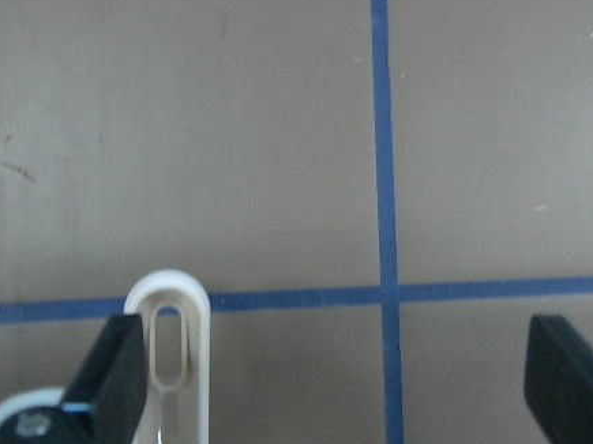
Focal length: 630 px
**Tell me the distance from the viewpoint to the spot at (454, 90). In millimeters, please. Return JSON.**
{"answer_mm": 346}

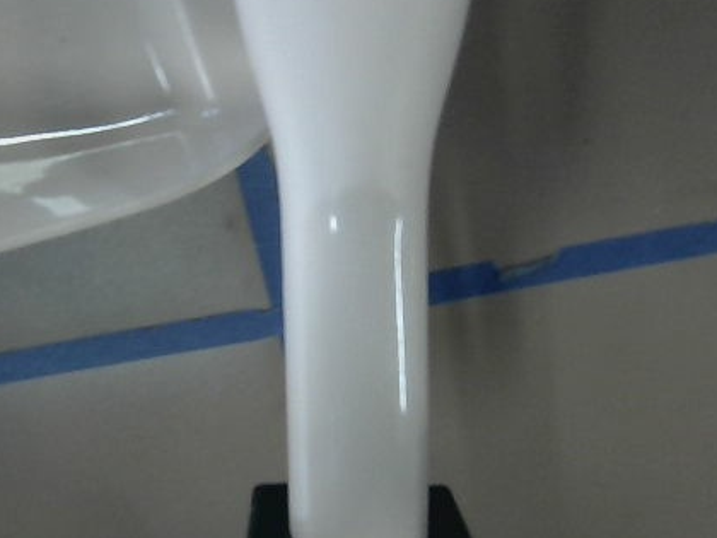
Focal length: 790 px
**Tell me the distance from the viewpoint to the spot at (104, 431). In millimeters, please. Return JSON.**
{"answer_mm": 230}

